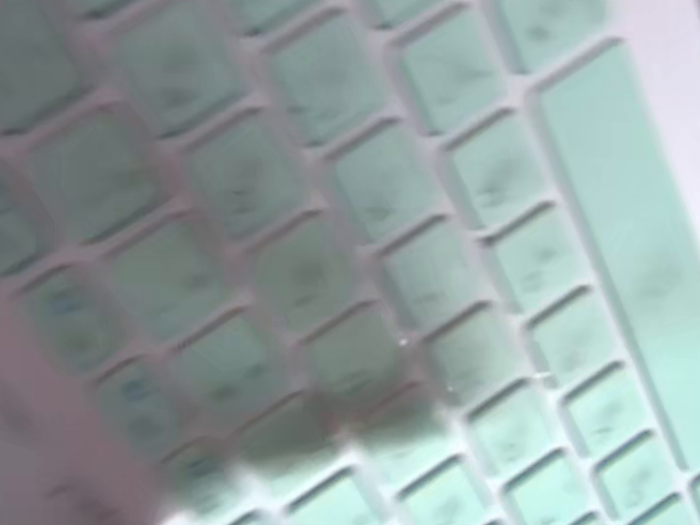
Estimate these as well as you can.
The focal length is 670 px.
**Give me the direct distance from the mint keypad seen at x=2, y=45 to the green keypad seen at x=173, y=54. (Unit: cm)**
Roughly 2.2 centimeters in a straight line.

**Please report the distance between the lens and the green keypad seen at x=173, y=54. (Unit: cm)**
Close to 9.7 centimeters.

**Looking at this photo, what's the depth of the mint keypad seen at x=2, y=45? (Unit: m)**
The mint keypad seen at x=2, y=45 sits about 0.092 meters away.

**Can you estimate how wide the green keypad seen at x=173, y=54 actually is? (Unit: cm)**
Maybe 1.5 centimeters.

